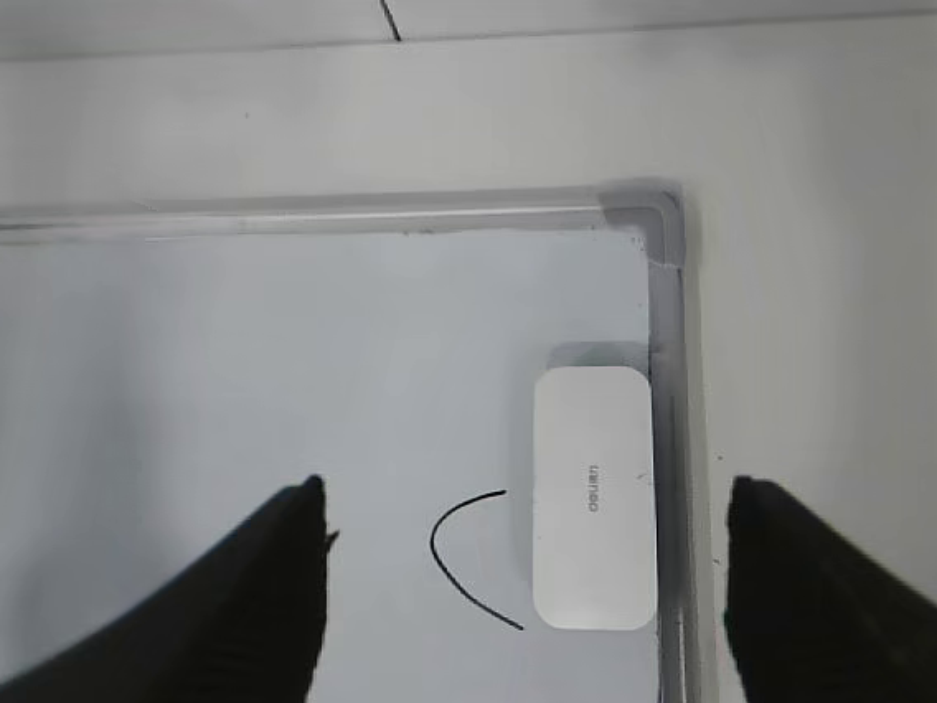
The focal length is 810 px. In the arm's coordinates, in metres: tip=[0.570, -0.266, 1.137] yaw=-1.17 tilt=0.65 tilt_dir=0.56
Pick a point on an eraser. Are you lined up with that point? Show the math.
Eraser: at (593, 497)
Where the gripper would land, going straight down: (584, 540)
Gap right in the picture ~ 0.005 m
Gap up in the picture ~ 0.021 m
Picture right, in the arm's axes = (cos(yaw), sin(yaw)) = (cos(-1.17), sin(-1.17)) = (0.390, -0.921)
Picture up, in the arm's axes = (-sin(yaw), cos(yaw)) = (0.921, 0.390)
Move = gap right * picture right + gap up * picture up = 0.005 * (0.390, -0.921) + 0.021 * (0.921, 0.390) = (0.021, 0.004) m
Goal = tip + move = (0.570, -0.266) + (0.021, 0.004) = (0.591, -0.262) m
Length of the move = sqrt(0.021**2 + 0.004**2) = 0.021 m
Lined up (within 0.02 m)? 0.021 >= 0.02, so no
